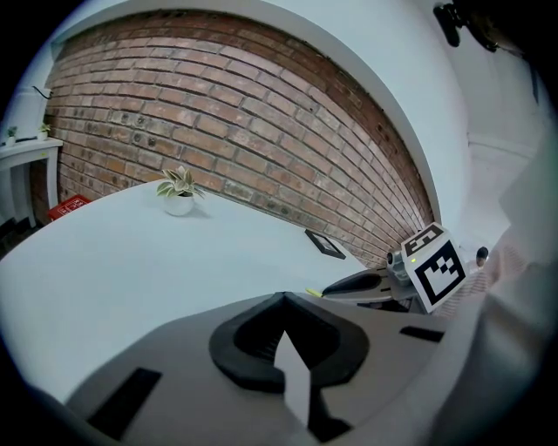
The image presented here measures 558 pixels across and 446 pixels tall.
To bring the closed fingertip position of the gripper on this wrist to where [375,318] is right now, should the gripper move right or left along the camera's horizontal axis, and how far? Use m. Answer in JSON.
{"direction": "right", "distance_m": 0.044}

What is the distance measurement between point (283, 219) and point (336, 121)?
0.464m

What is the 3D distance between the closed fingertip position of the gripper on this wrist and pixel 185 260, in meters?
0.141

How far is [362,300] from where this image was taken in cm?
13.3

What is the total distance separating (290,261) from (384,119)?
2.654ft

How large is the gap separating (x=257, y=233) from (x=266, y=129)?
35.8cm

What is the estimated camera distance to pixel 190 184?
21.3 cm

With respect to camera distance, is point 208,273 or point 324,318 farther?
point 208,273

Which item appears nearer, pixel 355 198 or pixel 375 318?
pixel 375 318

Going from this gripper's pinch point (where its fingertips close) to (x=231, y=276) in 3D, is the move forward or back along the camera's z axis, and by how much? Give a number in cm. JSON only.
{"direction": "forward", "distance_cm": 5.7}

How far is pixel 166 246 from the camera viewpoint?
5.83 inches

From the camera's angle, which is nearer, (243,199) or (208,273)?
(208,273)

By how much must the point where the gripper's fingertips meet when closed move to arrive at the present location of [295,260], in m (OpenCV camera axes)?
(0.024, 0.027, 0.174)

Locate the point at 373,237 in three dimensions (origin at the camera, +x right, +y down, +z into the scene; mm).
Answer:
(613, 84, 764)

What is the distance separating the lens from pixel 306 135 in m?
0.429

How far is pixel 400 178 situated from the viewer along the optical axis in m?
0.628

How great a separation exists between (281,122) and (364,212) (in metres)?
0.603

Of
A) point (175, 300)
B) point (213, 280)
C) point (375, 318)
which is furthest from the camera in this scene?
point (213, 280)

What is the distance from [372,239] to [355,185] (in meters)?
0.433

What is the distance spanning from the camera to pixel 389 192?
0.646m

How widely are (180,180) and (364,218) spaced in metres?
0.812

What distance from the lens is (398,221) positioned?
0.791 meters

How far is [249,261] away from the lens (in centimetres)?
21.4

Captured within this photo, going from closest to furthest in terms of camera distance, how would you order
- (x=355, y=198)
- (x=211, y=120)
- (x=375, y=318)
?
(x=375, y=318)
(x=211, y=120)
(x=355, y=198)

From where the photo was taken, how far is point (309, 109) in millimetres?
388

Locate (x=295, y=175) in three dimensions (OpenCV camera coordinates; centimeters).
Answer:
(5.5, -18.9, 48.4)

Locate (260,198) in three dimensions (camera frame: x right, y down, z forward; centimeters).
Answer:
(-7.8, -10.1, 48.7)
